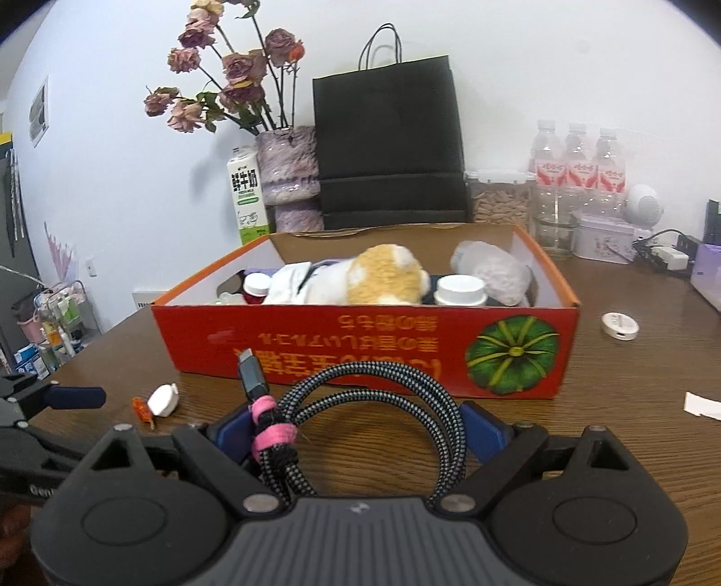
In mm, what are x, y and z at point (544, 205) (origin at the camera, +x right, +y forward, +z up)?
(289, 449, 190)

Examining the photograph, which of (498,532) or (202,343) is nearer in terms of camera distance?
(498,532)

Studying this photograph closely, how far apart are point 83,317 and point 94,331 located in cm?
10.9

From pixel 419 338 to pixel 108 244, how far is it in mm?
1442

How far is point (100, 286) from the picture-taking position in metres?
1.24

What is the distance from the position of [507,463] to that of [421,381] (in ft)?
0.26

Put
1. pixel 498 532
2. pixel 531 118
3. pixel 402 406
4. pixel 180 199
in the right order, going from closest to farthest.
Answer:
pixel 498 532 < pixel 402 406 < pixel 531 118 < pixel 180 199

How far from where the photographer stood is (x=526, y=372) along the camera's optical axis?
0.628ft

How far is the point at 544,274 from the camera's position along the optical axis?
0.773 ft

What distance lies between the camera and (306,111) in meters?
0.60

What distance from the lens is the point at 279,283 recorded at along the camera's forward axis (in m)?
0.30

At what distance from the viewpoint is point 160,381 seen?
0.904 feet

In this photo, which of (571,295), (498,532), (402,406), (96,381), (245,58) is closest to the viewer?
(498,532)

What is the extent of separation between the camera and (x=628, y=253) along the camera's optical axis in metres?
0.40

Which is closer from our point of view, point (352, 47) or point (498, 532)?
point (498, 532)

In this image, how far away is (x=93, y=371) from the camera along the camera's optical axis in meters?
0.31

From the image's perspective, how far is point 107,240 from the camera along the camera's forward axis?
1.06m

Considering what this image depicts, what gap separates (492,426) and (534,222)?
18.53 inches

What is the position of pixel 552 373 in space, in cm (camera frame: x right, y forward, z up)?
(12.1, 18.7, -3.0)

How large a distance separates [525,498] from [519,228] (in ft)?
1.12

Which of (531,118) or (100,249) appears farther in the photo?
(100,249)

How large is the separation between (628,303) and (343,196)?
0.48 metres

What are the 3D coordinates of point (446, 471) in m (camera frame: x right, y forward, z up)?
(0.033, 0.118, -0.056)
